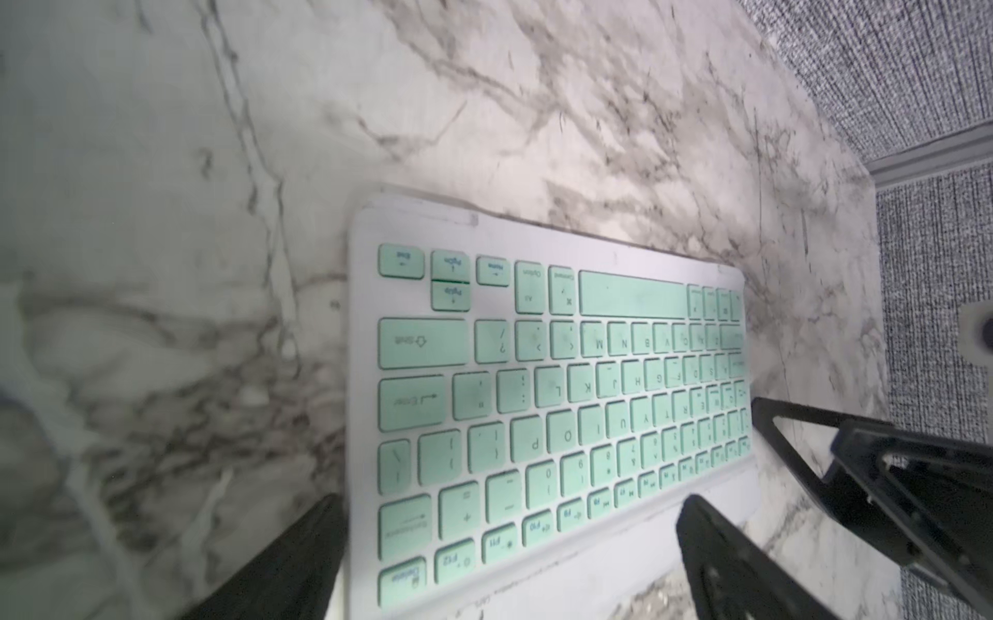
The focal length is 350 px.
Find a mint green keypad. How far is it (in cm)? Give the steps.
Pixel: (563, 347)
Opposite edges: (563, 321), (563, 358)
Size in pixels = 358 - 321 = 37 px
Real size ≈ 1.5 cm
Distance from the camera = focal length × real size / size in pixels = 350 × 1.5 / 37 = 14.2 cm
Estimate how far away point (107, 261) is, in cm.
7.4
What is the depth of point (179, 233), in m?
0.081
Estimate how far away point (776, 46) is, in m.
0.312
